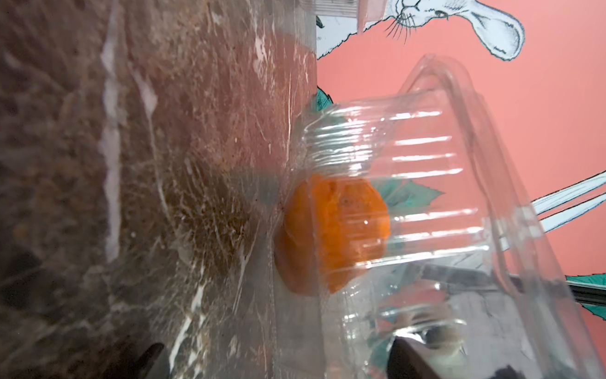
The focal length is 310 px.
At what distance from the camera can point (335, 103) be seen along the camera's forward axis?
1.818ft

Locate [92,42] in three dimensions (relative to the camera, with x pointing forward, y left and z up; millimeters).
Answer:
(59, 44, 28)

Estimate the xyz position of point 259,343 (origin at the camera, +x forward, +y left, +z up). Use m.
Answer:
(0.231, 0.034, -0.107)

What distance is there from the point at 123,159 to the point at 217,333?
10.0cm

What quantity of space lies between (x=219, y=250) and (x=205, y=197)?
0.03 meters

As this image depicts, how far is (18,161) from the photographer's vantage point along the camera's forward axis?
0.157 feet

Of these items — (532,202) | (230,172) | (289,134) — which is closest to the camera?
(230,172)

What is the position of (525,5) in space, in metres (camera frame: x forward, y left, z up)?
(0.416, -0.280, 0.219)

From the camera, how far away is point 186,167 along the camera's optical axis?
10.1cm

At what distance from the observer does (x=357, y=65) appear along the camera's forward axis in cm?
49.9

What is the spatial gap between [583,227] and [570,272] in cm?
19.4

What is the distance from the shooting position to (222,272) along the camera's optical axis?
0.14 m

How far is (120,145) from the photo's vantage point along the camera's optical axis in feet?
0.23

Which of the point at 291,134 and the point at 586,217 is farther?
the point at 586,217

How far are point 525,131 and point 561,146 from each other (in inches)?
2.95

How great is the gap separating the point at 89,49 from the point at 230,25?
0.250 feet

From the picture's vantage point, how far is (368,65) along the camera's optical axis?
1.632ft

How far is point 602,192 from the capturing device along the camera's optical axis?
2.106ft

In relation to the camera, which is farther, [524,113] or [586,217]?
[586,217]

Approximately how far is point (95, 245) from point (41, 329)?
0.02m

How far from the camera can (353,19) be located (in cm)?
44.2

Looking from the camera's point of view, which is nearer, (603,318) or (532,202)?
(532,202)

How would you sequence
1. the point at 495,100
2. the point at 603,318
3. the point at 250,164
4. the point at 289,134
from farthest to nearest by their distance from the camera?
the point at 603,318, the point at 495,100, the point at 289,134, the point at 250,164
